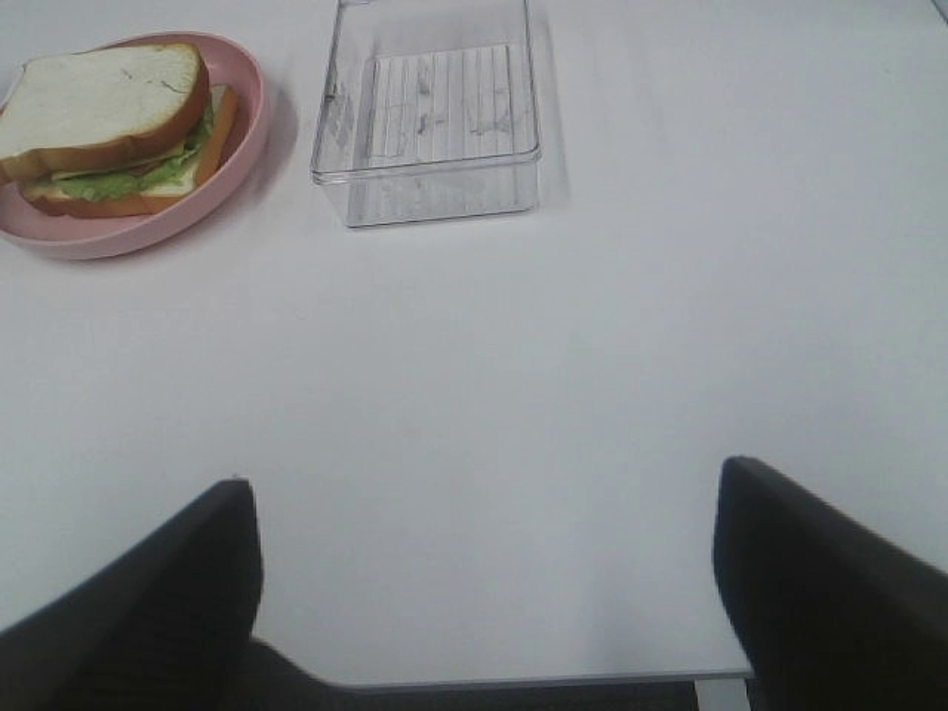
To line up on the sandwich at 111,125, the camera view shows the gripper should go up.
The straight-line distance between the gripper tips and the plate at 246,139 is 411 mm.
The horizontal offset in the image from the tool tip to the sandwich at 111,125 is 215 mm to the left.
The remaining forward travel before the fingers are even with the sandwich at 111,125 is 376 mm.
